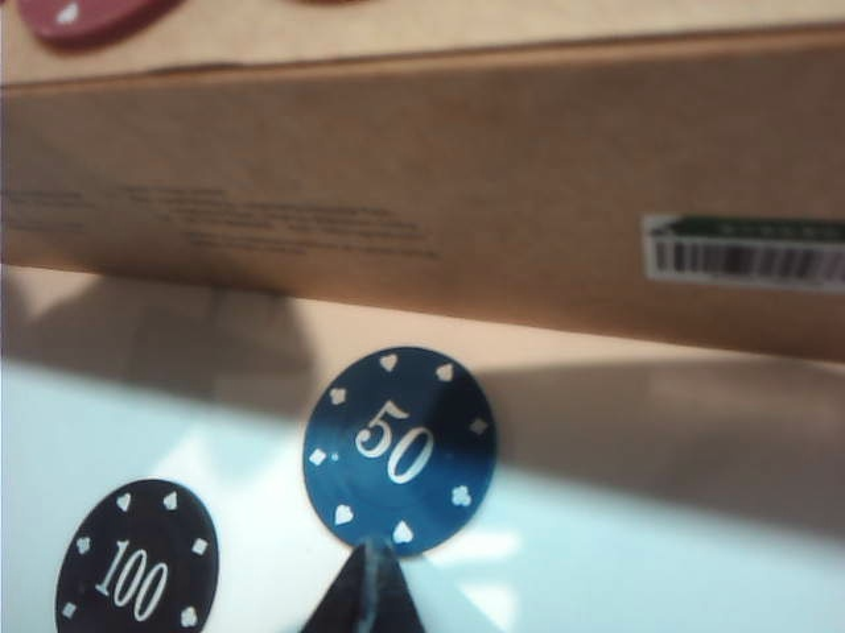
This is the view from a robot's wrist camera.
With respect to the fingers, the black chip at <136, 571> is located on the left.
Measured in the wrist cam image, the black chip at <136, 571>'s vertical distance from the end effector's aim line is 2.6 centimetres down.
To be level with the black chip at <136, 571>, the gripper must still advance 1.3 centimetres.
